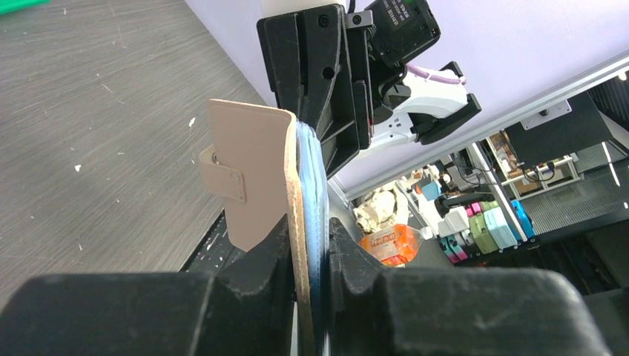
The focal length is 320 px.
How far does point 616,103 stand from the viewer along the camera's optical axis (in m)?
4.36

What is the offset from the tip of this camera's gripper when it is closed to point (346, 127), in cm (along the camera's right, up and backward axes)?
(2.5, 5.5, -7.5)

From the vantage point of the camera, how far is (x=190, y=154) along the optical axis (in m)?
0.57

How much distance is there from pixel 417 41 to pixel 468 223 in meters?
4.66

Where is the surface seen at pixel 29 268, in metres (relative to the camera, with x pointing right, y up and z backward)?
(-0.297, -0.093, -0.330)

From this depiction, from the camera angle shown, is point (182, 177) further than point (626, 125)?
No

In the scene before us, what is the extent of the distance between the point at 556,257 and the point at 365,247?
4784 mm

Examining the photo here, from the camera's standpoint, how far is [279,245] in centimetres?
10.1

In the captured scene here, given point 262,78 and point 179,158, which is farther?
point 262,78

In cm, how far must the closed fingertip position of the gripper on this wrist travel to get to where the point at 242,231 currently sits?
6.8

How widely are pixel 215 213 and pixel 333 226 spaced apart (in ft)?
1.57

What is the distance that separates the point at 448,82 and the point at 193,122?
456 millimetres

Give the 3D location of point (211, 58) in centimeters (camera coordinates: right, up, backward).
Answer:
(-24.4, 28.6, -75.4)

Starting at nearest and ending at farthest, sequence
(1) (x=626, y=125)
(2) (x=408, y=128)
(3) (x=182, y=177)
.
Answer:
(3) (x=182, y=177) < (2) (x=408, y=128) < (1) (x=626, y=125)

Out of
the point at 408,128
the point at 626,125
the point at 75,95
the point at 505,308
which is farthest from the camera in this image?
the point at 626,125

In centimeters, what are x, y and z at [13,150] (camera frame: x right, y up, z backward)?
(-34.5, 3.3, -36.4)

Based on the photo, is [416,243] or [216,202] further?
[416,243]

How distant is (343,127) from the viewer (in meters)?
0.22

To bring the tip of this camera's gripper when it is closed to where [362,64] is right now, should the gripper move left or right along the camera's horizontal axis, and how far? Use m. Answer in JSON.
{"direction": "right", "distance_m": 0.037}

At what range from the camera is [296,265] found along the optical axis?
3.73 inches

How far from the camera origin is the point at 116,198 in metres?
0.43

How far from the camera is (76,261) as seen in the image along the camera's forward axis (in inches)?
14.41

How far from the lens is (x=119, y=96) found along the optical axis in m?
0.51

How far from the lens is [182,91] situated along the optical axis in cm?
62.7

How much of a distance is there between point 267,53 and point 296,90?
0.04 metres

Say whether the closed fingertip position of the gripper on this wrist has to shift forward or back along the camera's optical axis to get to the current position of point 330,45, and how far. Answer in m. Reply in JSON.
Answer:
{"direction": "forward", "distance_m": 0.048}

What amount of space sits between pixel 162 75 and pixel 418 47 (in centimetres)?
50.5
